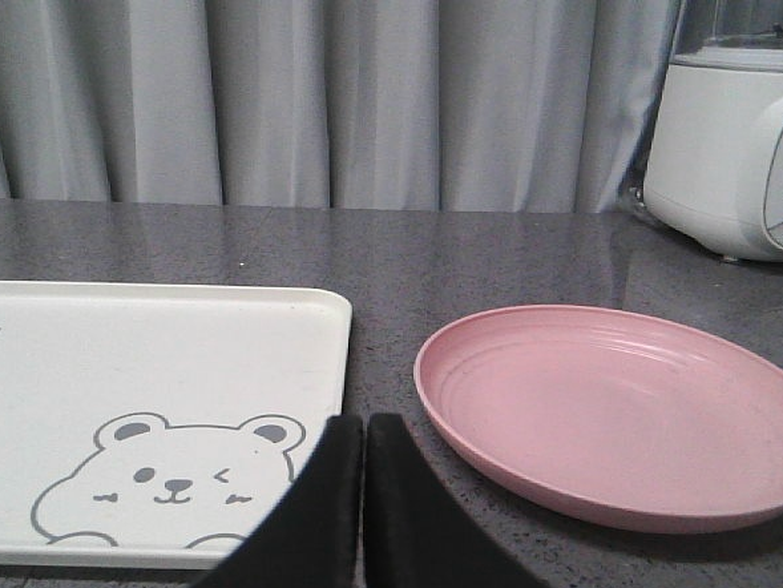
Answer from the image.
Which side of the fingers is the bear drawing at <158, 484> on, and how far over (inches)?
3.6 left
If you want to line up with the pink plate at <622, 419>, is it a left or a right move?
right
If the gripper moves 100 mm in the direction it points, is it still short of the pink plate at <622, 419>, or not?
yes
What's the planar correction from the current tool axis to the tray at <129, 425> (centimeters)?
11.9 left, 11.2 down
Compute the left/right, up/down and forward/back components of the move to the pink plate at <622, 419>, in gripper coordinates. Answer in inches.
5.4 right, 4.5 down, 7.8 forward
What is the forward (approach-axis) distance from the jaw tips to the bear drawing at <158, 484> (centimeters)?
14.5
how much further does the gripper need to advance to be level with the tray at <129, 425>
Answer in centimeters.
19.2
